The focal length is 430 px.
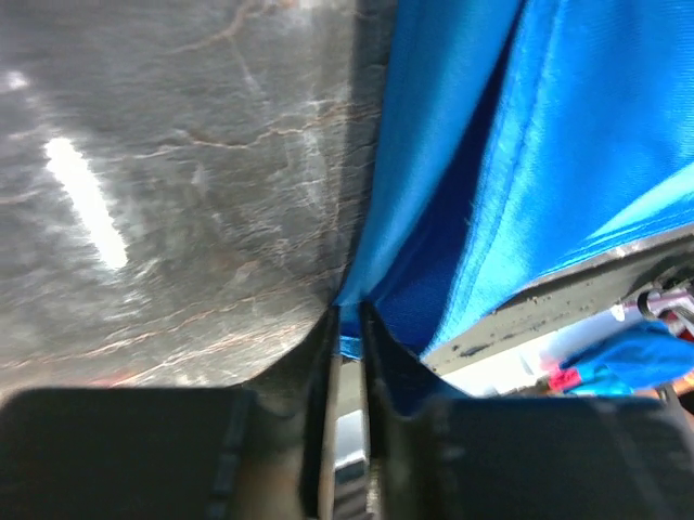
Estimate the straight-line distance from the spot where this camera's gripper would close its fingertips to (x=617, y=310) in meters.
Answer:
0.41

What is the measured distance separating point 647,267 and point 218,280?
0.34 m

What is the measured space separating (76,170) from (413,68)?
0.184 ft

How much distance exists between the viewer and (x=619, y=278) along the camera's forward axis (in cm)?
31.5

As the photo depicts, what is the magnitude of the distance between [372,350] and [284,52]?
0.07 metres

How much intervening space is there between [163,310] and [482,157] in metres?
0.09

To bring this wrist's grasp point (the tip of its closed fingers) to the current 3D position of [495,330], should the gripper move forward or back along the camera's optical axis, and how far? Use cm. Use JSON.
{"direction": "forward", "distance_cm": 13.7}

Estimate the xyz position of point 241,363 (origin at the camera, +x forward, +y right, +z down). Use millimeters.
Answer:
(158, -42, 38)

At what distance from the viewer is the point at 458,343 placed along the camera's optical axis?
0.28 metres

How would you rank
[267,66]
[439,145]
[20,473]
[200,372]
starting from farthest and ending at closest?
[200,372]
[439,145]
[267,66]
[20,473]

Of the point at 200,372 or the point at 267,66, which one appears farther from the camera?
the point at 200,372

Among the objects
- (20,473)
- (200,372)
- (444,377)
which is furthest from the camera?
(444,377)

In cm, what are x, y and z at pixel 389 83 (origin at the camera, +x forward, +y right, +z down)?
(7.4, 0.6, -3.1)

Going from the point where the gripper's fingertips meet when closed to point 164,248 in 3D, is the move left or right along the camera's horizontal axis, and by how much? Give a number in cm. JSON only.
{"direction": "left", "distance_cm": 3.7}

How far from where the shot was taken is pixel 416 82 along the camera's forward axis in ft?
0.24

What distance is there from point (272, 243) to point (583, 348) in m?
0.71

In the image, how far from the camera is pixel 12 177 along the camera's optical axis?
6.1 cm

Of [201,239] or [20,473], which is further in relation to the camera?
[201,239]

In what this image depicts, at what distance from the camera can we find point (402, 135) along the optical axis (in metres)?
0.08

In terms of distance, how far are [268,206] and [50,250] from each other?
1.59 inches

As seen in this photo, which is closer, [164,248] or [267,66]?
[267,66]

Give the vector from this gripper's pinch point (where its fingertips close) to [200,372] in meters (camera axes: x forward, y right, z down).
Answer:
(0.000, -0.052, 0.020)

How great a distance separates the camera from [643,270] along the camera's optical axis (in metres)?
0.32

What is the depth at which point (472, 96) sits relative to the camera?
0.08 m

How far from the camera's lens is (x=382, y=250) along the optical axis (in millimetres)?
113

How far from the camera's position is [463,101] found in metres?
0.08

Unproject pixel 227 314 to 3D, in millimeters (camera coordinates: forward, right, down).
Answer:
(122, -36, 15)
